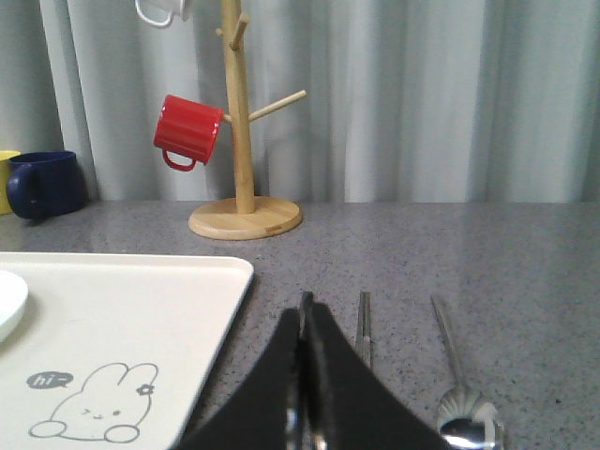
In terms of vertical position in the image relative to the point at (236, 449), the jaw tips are further up.
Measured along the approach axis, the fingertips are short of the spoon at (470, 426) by 11.0 cm.
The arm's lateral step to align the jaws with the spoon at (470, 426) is 9.5 cm to the right.
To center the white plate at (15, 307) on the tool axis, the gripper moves 24.2 cm to the left and 14.0 cm down.
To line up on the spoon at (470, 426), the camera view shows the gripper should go down.
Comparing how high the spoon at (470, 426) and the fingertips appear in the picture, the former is lower.
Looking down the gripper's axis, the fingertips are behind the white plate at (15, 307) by 24.1 cm.
